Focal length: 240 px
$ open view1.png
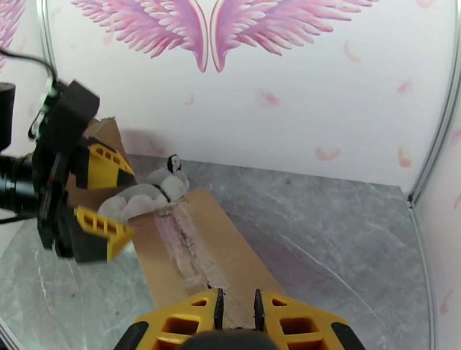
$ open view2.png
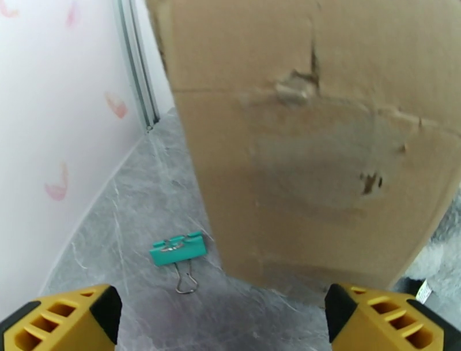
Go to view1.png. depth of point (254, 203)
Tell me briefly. Depth: 566mm.
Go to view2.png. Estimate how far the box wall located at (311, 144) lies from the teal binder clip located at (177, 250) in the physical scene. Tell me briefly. Roughly 163mm in a straight line.
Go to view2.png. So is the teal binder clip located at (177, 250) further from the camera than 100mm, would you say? yep
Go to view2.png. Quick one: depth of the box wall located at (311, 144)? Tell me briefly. That's 84mm.
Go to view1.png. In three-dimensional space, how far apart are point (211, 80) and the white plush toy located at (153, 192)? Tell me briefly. Close to 292mm.
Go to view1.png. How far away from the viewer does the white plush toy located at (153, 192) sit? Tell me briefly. 462mm from the camera.
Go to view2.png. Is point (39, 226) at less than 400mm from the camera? yep
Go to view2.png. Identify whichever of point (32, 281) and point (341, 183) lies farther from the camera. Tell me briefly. Looks like point (32, 281).
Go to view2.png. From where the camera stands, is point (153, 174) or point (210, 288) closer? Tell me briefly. Going with point (210, 288).
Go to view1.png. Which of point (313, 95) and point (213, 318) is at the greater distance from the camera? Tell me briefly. It's point (313, 95).
